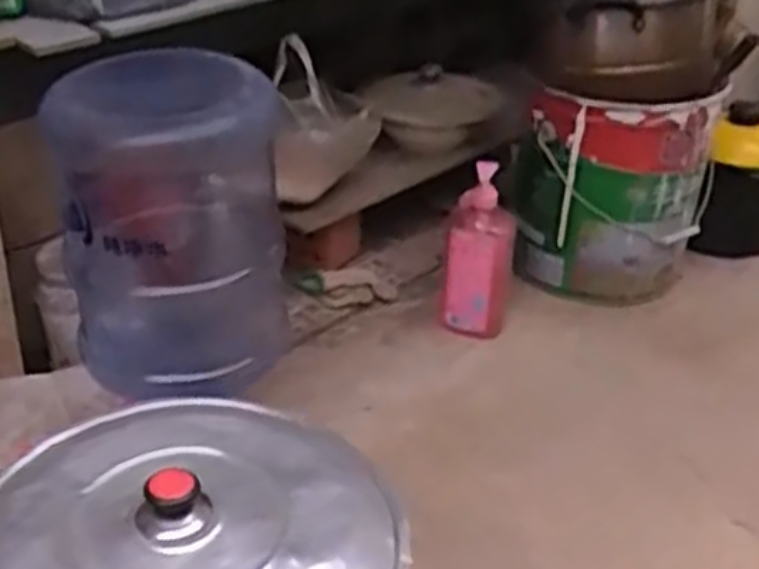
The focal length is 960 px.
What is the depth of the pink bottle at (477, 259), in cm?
136.9
